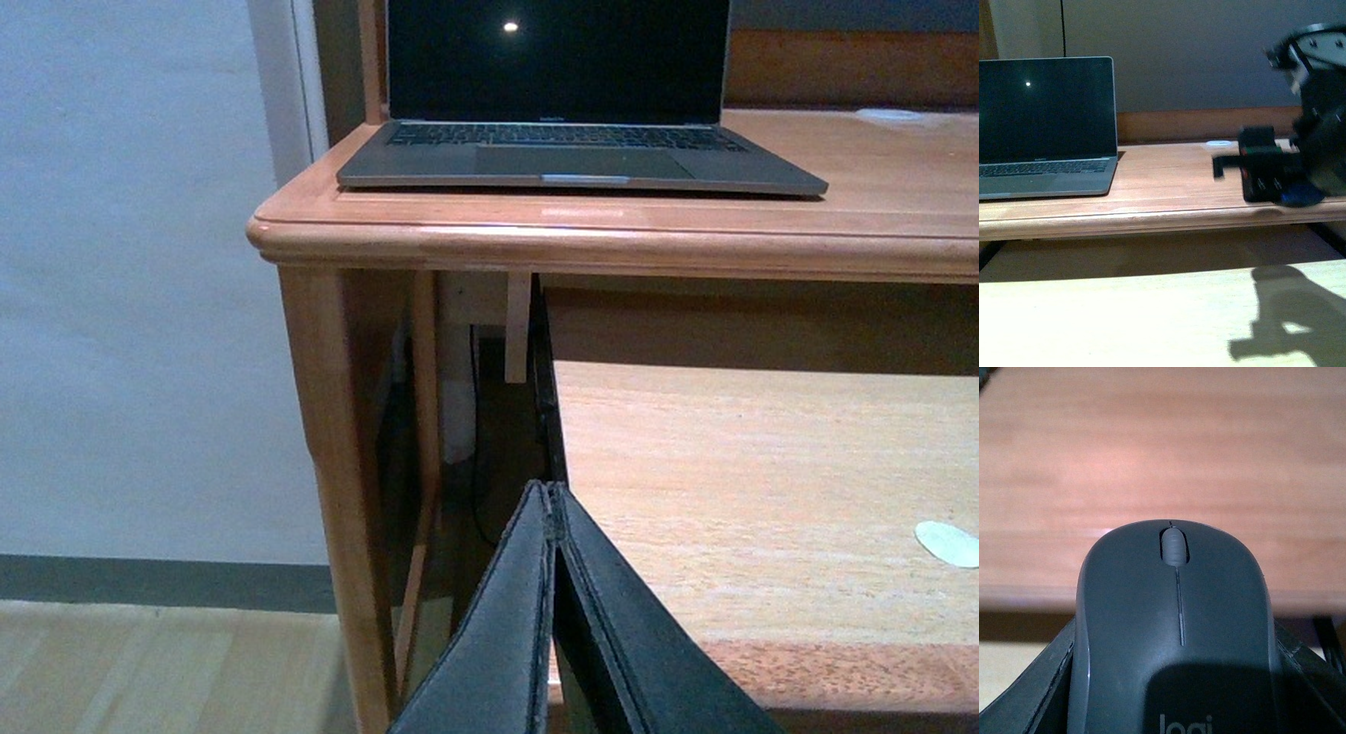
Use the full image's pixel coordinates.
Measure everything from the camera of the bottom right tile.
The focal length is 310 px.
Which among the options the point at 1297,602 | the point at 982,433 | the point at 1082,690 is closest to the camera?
the point at 1082,690

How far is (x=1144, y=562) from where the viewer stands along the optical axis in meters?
0.084

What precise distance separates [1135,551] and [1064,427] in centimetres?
25.6

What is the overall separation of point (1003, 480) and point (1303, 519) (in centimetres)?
23.8

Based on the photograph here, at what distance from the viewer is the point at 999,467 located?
0.828 ft

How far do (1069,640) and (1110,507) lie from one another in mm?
163

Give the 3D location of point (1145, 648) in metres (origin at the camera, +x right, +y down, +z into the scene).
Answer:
(-0.004, 0.023, 0.070)

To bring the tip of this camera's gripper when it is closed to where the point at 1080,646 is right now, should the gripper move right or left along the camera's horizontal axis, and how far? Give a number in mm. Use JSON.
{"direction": "left", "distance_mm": 22}

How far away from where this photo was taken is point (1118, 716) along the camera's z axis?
0.064 m

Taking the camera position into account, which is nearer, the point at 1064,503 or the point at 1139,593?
the point at 1139,593

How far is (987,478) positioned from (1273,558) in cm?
23.2

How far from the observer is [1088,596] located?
7.9 cm

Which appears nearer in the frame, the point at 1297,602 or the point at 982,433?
the point at 1297,602

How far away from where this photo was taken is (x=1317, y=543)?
0.218 metres

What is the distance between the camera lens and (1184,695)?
0.066 m

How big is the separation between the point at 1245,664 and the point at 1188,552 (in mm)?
33

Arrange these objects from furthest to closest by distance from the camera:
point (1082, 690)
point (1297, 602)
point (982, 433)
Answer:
1. point (982, 433)
2. point (1297, 602)
3. point (1082, 690)

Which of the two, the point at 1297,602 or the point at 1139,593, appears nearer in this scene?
the point at 1139,593

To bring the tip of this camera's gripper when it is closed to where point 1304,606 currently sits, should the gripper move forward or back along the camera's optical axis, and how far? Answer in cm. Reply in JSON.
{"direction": "forward", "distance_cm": 8.9}

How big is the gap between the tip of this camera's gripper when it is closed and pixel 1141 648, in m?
0.031

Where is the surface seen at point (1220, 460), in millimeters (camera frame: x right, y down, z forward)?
(51, -81, 278)

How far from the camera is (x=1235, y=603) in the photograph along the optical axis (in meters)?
0.080

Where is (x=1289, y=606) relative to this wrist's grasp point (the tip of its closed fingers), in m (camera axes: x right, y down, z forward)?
(0.076, 0.011, 0.089)

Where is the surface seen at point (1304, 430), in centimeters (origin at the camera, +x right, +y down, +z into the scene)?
(14.2, -12.0, 31.3)

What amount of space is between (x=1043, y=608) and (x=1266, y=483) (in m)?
0.200

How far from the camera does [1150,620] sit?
7.4cm

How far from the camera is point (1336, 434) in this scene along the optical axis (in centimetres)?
30.8
